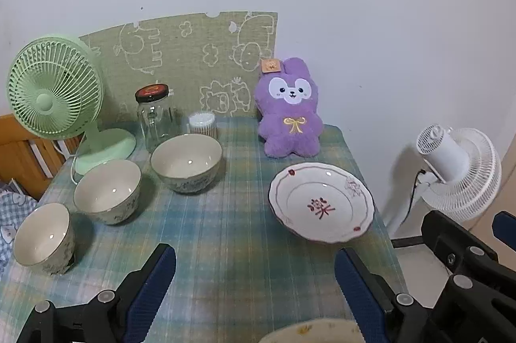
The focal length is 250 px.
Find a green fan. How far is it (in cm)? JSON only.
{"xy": [55, 84], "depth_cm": 27.9}
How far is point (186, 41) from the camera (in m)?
0.47
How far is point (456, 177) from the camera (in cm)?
48.6
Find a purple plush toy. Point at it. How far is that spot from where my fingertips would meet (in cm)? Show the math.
Where the fingertips would meet: pixel (253, 245), depth ≈ 13.1 cm
Purple plush toy: pixel (289, 126), depth ≈ 47.1 cm
Ahead = object depth − fingertip depth = 47.1 − 13.1 = 34.0 cm
Right of the fingertips ≈ 7.1 cm
Down from the fingertips ≈ -14.5 cm
Distance = √(ahead² + right² + down²) = √(34.0² + 7.1² + (-14.5)²) = 37.6 cm
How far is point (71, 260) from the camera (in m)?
0.30
